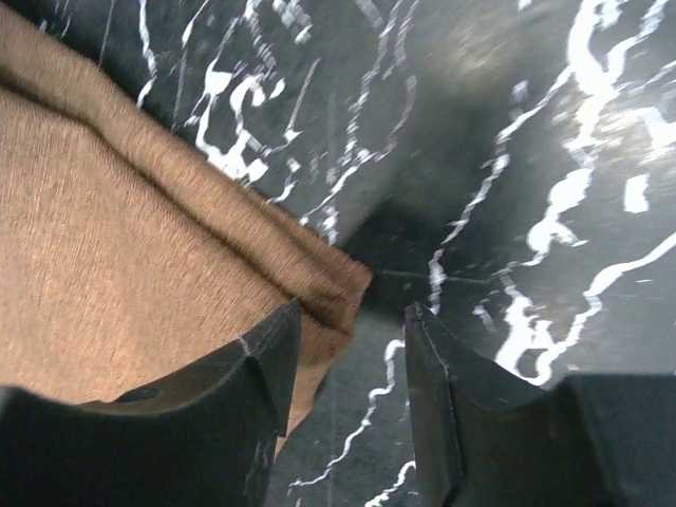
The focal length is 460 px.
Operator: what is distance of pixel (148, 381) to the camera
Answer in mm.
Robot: Roughly 214 millimeters.
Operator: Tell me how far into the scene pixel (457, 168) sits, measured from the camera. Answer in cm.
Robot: Roughly 15.0 centimeters.
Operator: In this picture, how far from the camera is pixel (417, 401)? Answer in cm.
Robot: Roughly 10.1 centimeters.
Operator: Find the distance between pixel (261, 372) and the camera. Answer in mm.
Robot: Roughly 94 millimeters.
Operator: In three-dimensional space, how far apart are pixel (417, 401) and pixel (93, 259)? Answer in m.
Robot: Roughly 0.157 meters.
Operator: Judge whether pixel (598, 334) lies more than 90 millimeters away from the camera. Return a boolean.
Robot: True
